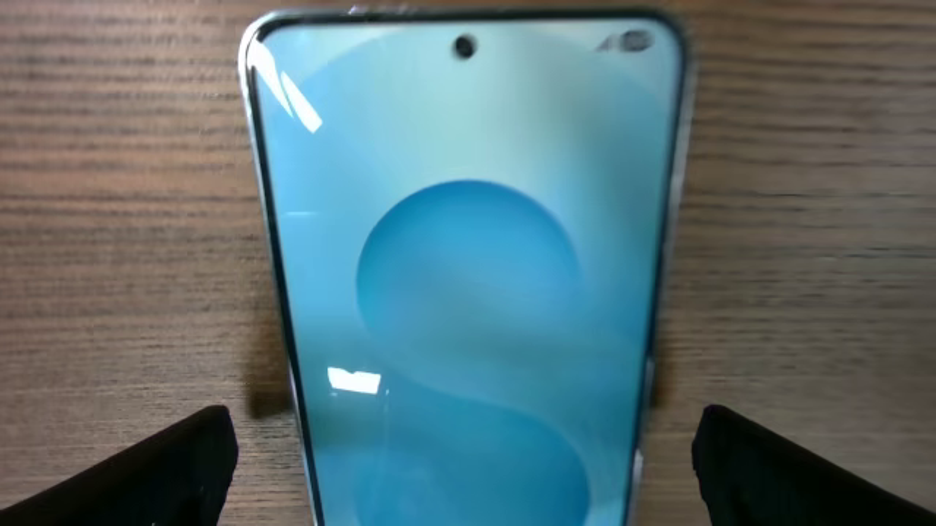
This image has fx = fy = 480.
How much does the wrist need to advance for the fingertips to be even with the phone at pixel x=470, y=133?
around 12 millimeters
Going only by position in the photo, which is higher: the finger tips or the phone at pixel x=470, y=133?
the phone at pixel x=470, y=133
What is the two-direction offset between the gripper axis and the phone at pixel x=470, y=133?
1 millimeter right, then 56 millimeters up
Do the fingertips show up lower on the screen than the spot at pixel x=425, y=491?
no
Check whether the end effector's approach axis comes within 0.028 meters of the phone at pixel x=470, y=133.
no
